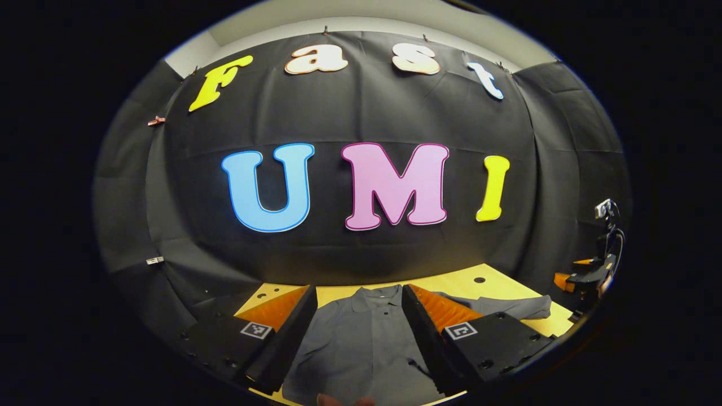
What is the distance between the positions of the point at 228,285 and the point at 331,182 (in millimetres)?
719

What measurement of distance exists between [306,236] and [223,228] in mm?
344

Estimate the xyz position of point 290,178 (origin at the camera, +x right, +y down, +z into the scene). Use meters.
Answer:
(-0.220, -0.108, 0.538)

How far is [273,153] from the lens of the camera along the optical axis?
510 mm

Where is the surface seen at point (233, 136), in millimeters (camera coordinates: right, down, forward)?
(-446, -288, 471)

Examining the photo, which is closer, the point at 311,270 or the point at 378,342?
the point at 378,342

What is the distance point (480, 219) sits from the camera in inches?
24.57

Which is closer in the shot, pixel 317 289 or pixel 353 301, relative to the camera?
pixel 353 301

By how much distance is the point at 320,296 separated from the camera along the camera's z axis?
0.636 m

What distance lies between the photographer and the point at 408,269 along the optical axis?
0.676 metres

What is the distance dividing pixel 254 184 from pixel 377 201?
1.369 ft

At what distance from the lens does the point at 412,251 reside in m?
0.648

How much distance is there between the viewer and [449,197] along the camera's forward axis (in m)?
0.593

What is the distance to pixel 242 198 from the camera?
525 millimetres

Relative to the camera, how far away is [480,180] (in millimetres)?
583

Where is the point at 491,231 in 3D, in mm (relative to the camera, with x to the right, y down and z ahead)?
(592, 119, 651)

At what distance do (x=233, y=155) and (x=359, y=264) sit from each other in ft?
2.112

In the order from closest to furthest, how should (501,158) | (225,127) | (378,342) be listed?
(378,342), (225,127), (501,158)

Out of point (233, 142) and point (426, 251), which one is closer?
point (233, 142)

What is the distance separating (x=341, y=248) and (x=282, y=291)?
1.189 ft

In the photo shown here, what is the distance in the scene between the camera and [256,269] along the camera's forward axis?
64.0cm

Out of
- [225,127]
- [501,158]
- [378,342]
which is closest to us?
[378,342]

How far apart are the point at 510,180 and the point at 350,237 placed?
0.743 metres
